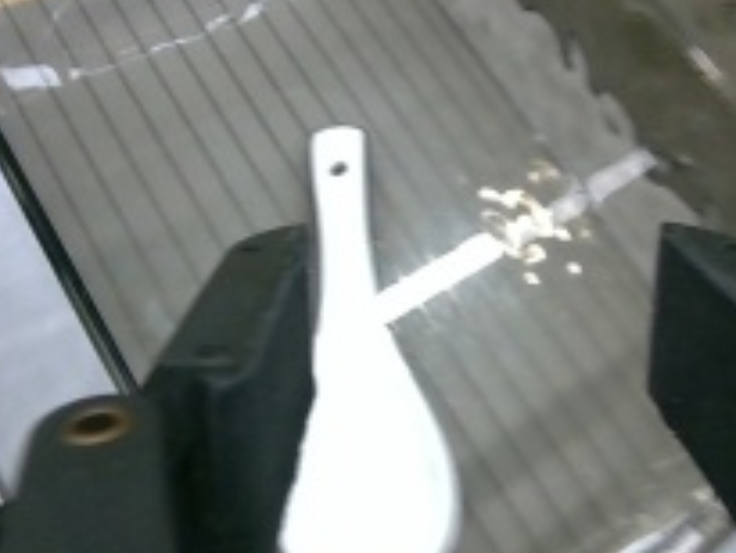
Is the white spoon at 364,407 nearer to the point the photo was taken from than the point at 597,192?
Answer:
Yes.
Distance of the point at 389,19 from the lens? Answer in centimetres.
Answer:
27 cm.
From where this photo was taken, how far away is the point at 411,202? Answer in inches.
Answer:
10 in.
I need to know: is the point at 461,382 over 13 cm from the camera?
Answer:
Yes.
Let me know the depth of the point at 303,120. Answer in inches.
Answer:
10 in.
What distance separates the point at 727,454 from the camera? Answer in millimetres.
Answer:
85 mm.
